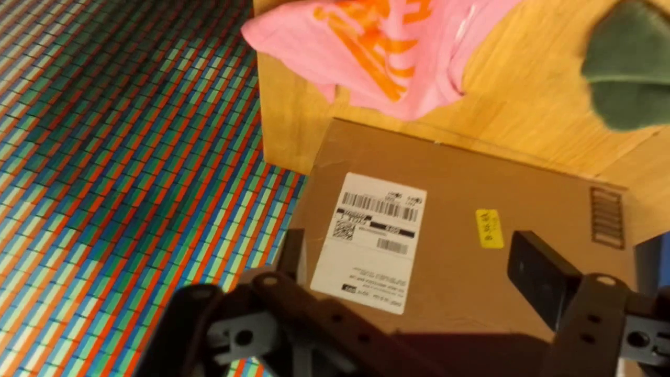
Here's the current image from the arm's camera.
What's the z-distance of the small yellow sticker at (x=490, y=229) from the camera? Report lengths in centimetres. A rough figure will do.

The camera is 44 cm from the small yellow sticker at (x=490, y=229).

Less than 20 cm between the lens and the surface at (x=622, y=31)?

no

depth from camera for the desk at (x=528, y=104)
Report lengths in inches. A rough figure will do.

Looks like 17 in.

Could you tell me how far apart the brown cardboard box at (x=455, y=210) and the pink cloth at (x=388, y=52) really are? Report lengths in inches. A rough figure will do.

Roughly 8 in in a straight line.

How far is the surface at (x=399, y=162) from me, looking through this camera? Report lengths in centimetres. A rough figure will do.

Estimated at 49 cm.

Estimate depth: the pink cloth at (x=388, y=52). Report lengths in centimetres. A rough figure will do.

It's 34 cm away.

